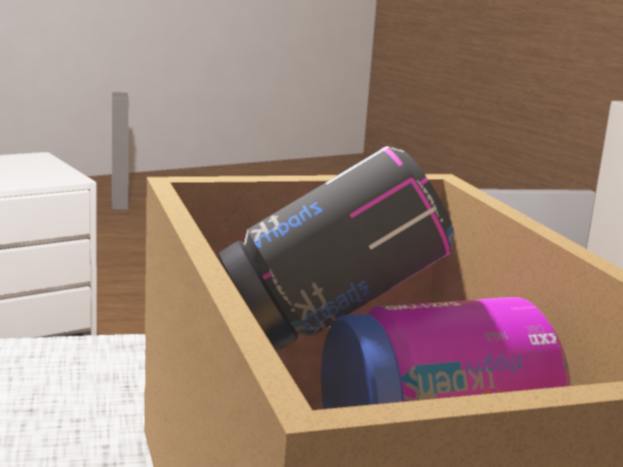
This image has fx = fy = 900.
1. Distance of the spot at pixel (70, 456) from the lens?
about 54.8 cm
2. For this image, determine the depth of the spot at pixel (411, 342).
about 40.2 cm
3. what's the gap in depth from the spot at pixel (33, 278) to the spot at pixel (41, 133)
about 192.8 cm
